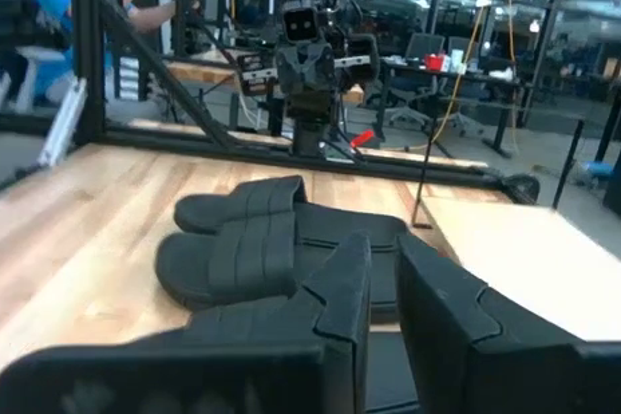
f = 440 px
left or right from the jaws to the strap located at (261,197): Left
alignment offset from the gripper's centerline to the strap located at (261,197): Left: 108 millimetres; down: 138 millimetres
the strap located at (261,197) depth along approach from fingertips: 349 millimetres
